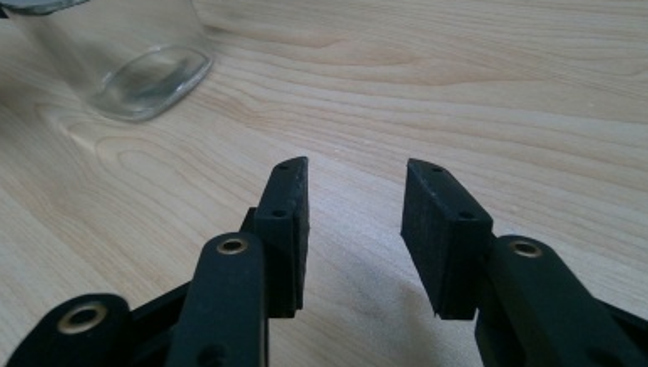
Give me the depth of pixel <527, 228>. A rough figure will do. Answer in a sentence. Pixel <527, 228> has a depth from the camera of 13 cm.
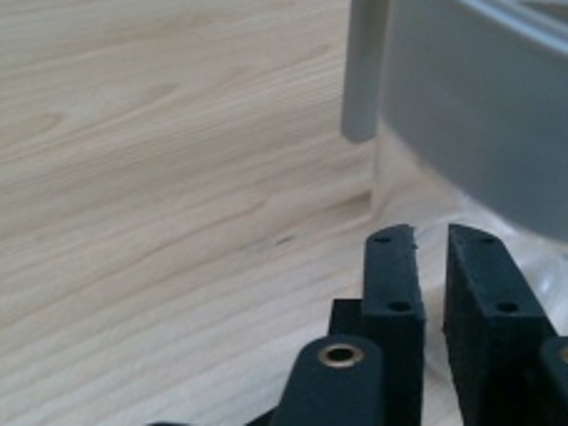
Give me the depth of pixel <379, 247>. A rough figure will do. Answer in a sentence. Pixel <379, 247> has a depth from the camera of 10 cm.
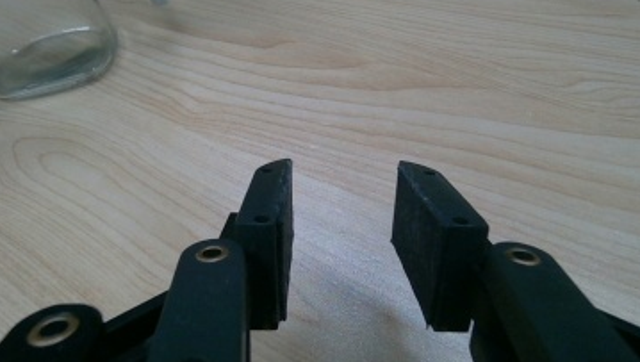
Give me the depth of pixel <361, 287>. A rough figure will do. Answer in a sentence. Pixel <361, 287> has a depth from the camera of 13 cm.
